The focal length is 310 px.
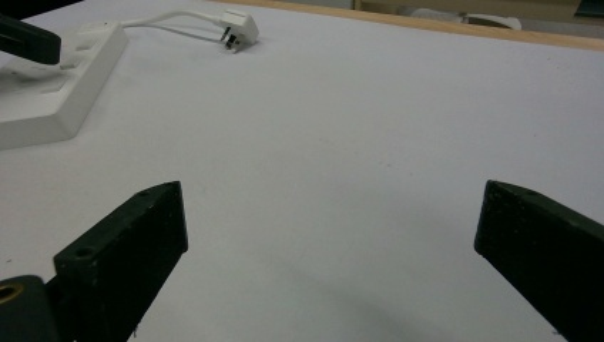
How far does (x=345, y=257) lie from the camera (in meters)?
0.15

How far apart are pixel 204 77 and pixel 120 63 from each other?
11.7 cm

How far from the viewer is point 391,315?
0.13m

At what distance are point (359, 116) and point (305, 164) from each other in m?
0.07

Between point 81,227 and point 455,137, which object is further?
point 455,137

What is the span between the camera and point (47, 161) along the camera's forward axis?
8.74 inches

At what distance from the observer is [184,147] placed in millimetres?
223

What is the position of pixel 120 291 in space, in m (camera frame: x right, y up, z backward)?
(-0.039, -0.026, -0.065)

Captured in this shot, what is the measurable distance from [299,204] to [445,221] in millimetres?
78

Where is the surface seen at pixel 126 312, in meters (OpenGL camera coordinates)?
(-0.038, -0.031, -0.067)

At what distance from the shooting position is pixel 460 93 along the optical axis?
249 mm

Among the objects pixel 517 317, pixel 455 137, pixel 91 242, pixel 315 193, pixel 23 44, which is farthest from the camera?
pixel 23 44

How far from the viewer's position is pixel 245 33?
0.33 meters

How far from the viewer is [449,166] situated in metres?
0.19

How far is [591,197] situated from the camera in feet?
0.54

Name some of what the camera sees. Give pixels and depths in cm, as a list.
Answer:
- strip (64, 79): 26.5 cm

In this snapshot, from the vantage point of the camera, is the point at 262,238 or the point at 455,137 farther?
the point at 455,137

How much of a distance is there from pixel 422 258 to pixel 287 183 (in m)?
0.09
